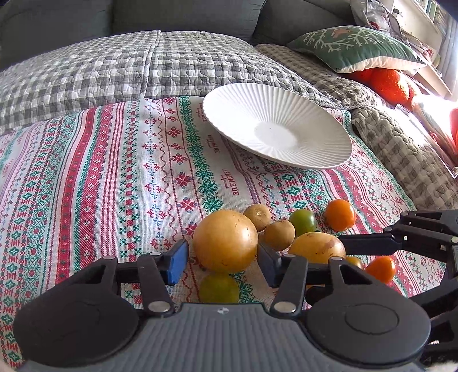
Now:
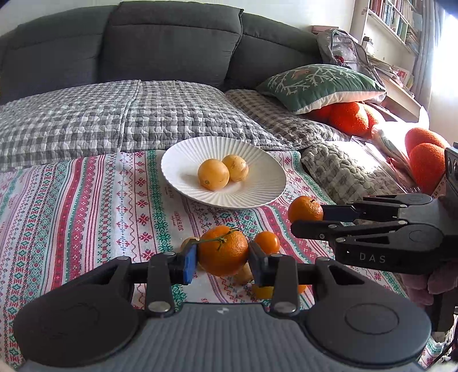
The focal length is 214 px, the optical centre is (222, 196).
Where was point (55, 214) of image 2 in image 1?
[59, 178]
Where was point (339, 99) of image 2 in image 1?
[382, 64]
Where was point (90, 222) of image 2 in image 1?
[107, 186]
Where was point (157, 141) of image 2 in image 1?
[191, 86]
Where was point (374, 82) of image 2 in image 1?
[415, 53]
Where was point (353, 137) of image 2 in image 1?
[398, 105]
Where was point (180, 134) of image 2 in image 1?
[218, 79]
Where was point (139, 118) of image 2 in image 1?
[167, 60]
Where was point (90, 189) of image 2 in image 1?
[106, 143]
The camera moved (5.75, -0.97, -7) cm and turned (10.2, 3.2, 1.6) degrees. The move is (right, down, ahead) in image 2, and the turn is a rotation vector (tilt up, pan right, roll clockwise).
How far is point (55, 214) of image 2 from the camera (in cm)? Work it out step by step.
In image 1: (59, 178)
Lens distortion: too large to triangulate
Depth ≈ 24.5 cm
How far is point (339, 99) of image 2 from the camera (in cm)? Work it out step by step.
In image 1: (382, 64)
Lens distortion: too large to triangulate
Depth ≈ 53.7 cm
